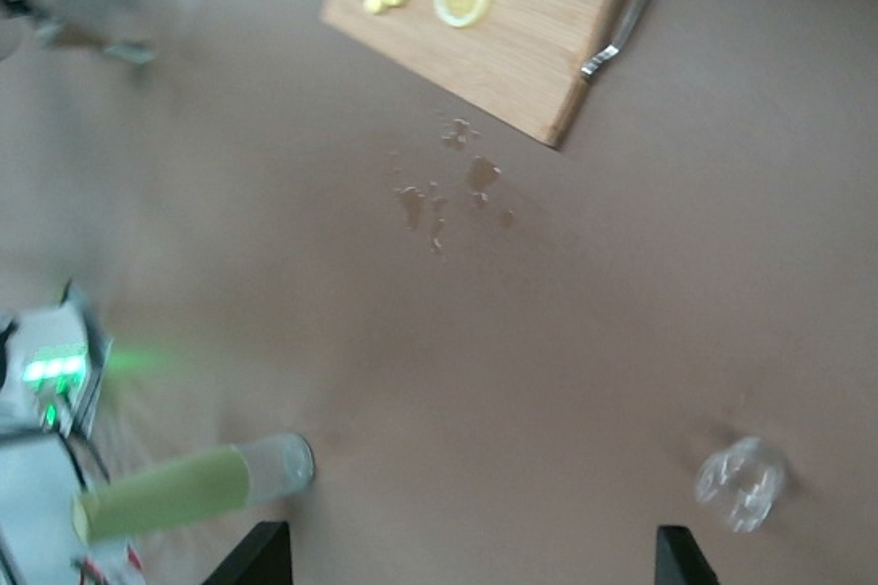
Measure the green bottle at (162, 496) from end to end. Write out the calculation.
Actual size ≈ 24.3 cm
Endpoints: (74, 522), (313, 454)
Apparent size = sqrt((313 - 74)^2 + (522 - 454)^2) = 248 px
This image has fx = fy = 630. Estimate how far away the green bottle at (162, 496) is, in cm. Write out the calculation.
Depth = focal length * actual size / apparent size = 630 * 24.3 / 248 = 61.7 cm
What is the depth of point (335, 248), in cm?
70.6
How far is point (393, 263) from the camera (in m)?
0.654
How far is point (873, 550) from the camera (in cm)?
40.9
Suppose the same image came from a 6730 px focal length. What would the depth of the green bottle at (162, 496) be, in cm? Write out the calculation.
Depth = focal length * actual size / apparent size = 6730 * 24.3 / 248 = 659.4 cm
